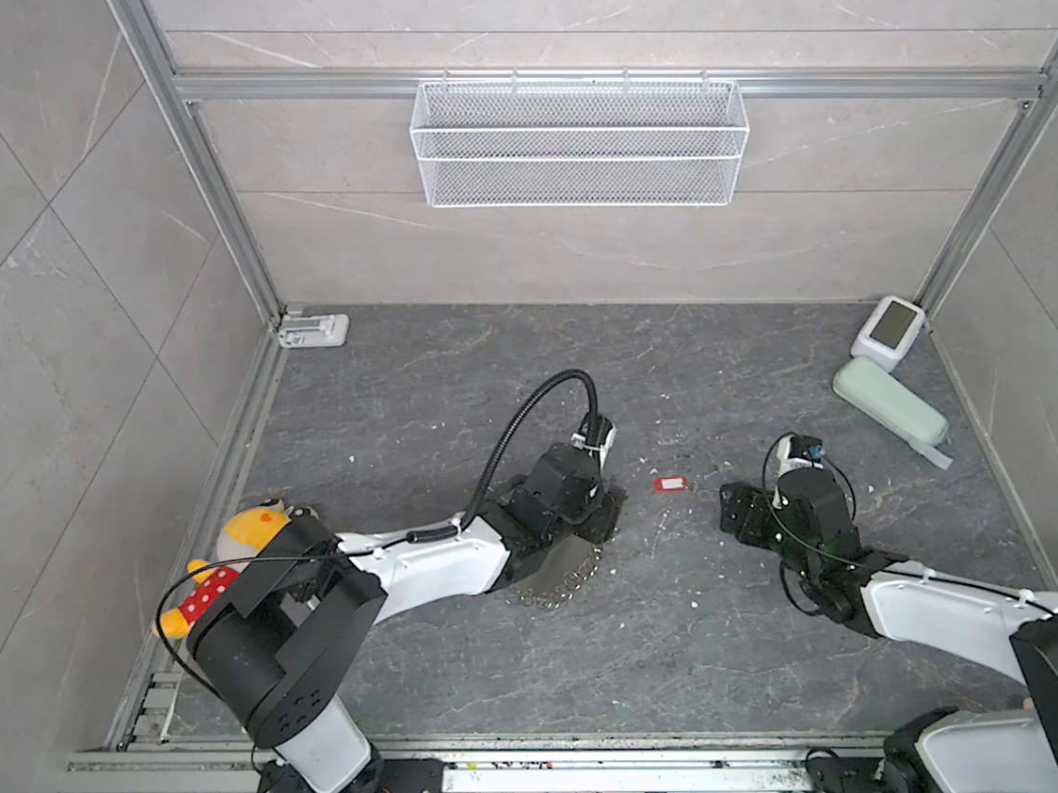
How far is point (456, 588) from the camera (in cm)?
60.5
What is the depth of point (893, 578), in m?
0.633
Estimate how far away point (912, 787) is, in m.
0.654
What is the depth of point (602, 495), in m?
0.804
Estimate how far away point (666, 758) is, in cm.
78.1
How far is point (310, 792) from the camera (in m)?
0.611
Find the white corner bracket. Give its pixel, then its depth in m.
(299, 329), 1.177 m
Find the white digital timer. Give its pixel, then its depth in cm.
(888, 333), 114.2 cm
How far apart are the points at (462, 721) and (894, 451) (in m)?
0.723
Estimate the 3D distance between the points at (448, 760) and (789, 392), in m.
0.724
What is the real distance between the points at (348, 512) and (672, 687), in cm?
49.9
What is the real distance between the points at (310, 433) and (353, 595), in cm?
65.6
